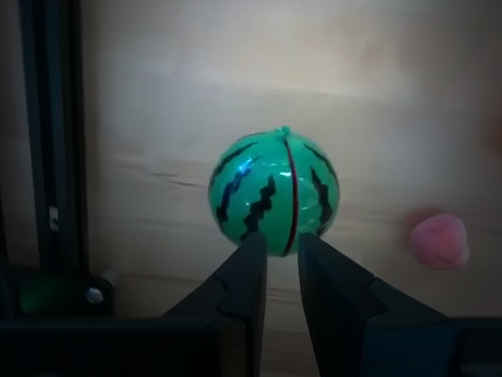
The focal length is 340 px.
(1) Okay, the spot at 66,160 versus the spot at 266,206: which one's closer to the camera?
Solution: The spot at 266,206
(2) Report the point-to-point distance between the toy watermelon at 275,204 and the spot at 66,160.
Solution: 12.1 cm
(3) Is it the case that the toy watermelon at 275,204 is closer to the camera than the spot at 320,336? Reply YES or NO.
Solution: NO
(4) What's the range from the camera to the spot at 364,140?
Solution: 19.0 cm
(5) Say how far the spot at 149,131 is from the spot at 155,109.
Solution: 1.3 cm
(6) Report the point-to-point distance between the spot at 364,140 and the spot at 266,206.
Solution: 8.3 cm
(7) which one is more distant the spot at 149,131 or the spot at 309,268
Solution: The spot at 149,131
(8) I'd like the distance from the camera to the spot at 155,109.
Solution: 19.2 cm
